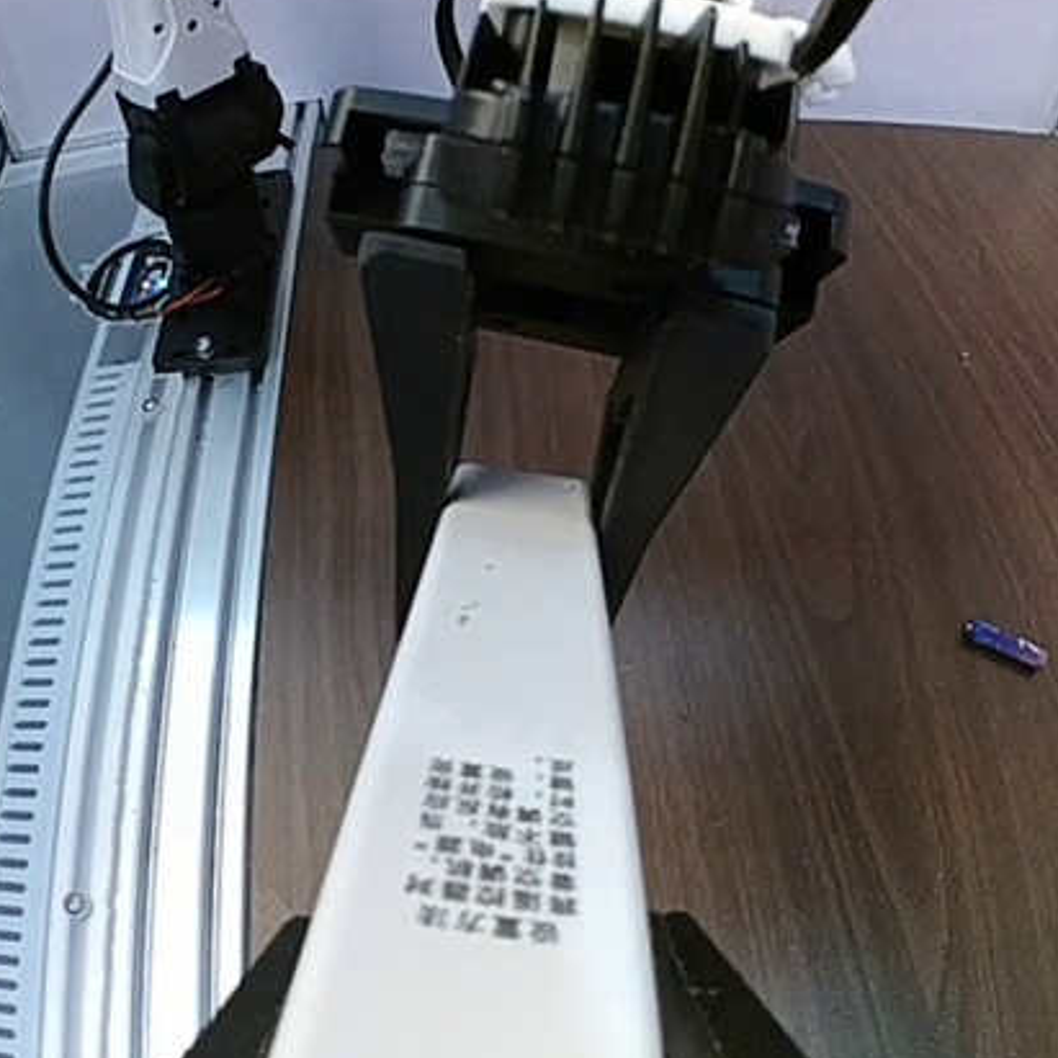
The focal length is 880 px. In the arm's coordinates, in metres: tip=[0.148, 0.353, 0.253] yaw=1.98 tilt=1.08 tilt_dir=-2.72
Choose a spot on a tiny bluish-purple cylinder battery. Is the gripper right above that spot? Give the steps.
Tiny bluish-purple cylinder battery: pixel (1005, 642)
Where the gripper would land: (487, 959)
Error right in the image: about 0.240 m
Error up in the image: about 0.147 m
Image right, in the arm's axes = (cos(yaw), sin(yaw)) = (cos(1.98), sin(1.98)) = (-0.398, 0.917)
Image up, in the arm's axes = (-sin(yaw), cos(yaw)) = (-0.917, -0.398)
Move = error right * image right + error up * image up = 0.240 * (-0.398, 0.917) + 0.147 * (-0.917, -0.398) = (-0.230, 0.162) m
Target = tip + move = (0.148, 0.353) + (-0.230, 0.162) = (-0.082, 0.515) m
Length of the move = sqrt((-0.230)^2 + 0.162^2) = 0.281 m
Lined up (within 0.02 m)? 0.281 >= 0.02, so no
